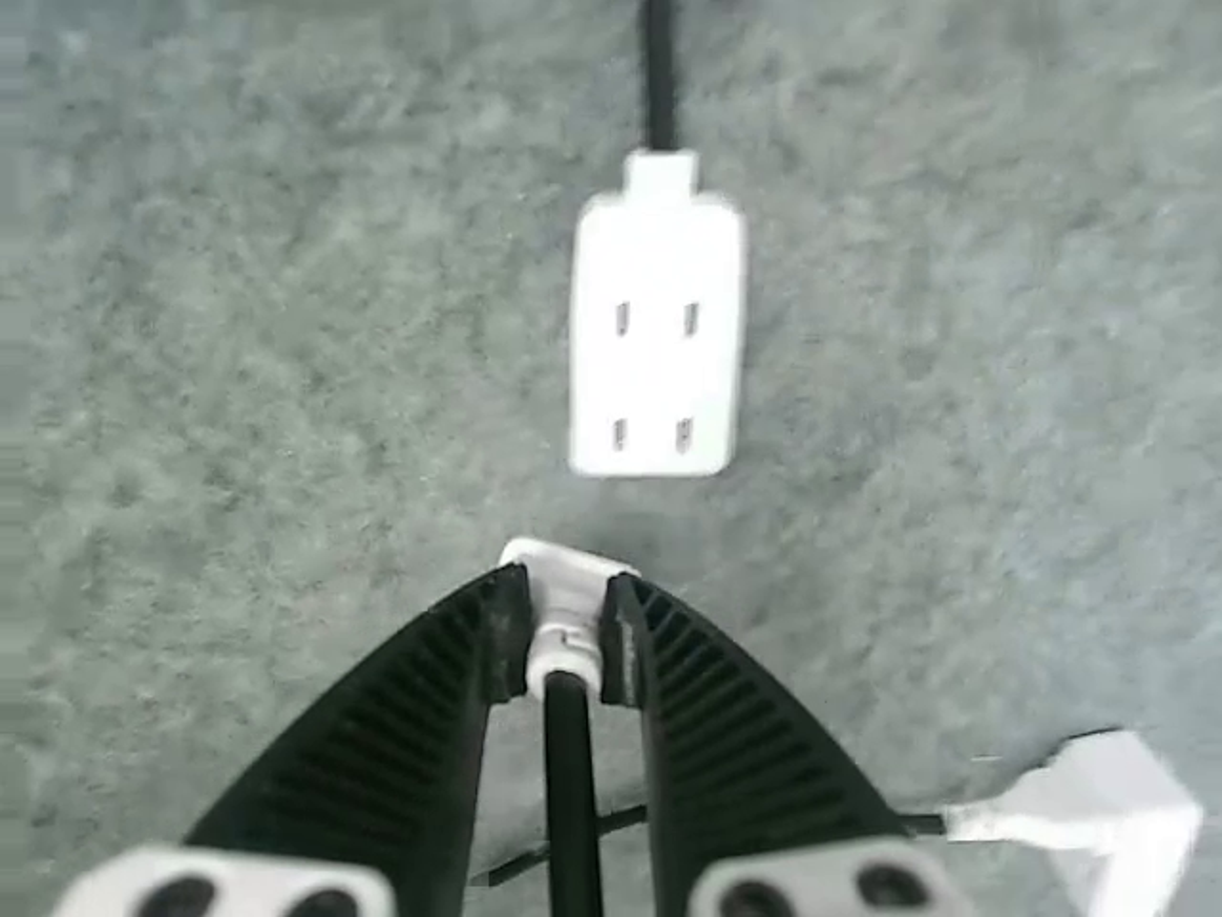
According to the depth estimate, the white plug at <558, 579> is 141mm from the camera.
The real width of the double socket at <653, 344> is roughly 30mm.
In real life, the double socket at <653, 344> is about 57mm long.
